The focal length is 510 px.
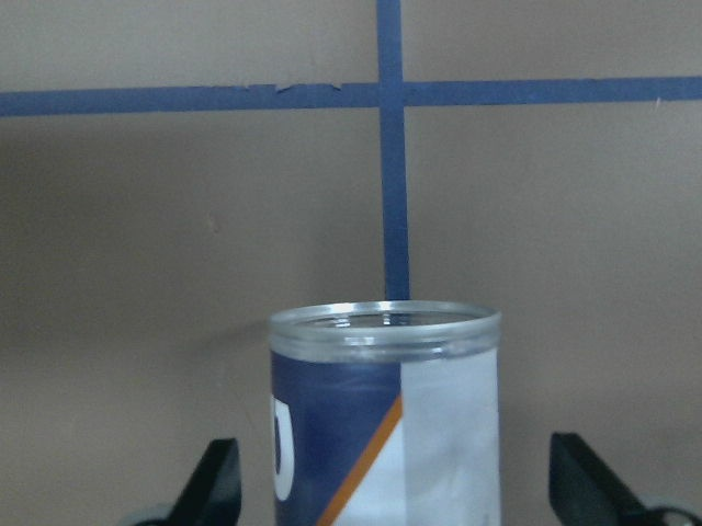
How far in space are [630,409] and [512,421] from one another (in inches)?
1.94

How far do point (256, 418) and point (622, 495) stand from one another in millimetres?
136

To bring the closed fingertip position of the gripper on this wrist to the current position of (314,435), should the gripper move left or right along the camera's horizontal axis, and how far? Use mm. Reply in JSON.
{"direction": "left", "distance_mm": 25}

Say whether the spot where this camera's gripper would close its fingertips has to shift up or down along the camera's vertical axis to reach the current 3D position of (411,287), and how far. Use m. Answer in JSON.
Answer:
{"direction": "up", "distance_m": 0.049}

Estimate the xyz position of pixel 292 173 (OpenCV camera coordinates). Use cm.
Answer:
(-2.4, -3.6, 20.4)

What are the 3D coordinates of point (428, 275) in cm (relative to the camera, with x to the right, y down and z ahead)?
(3.1, 0.4, 20.6)

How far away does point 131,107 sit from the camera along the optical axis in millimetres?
201

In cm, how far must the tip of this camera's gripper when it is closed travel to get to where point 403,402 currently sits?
1.5

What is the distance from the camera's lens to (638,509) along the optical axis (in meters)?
0.110

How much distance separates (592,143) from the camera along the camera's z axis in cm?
20.7

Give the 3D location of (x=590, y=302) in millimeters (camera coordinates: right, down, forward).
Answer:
(97, 16, 208)

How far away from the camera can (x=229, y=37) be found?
202 mm

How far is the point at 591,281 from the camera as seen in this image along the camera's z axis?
20.8cm

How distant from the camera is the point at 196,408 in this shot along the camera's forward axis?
20.4 cm

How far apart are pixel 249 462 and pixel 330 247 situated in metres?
0.093

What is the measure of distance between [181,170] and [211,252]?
0.114 ft

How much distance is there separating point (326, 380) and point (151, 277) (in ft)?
0.284

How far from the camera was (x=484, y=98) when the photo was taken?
0.205 meters

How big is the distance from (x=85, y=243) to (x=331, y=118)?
110 mm

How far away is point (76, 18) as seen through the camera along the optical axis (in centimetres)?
20.0

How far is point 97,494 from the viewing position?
20.3cm

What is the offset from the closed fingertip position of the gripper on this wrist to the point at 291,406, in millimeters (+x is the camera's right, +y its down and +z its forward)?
(-33, -10, 12)
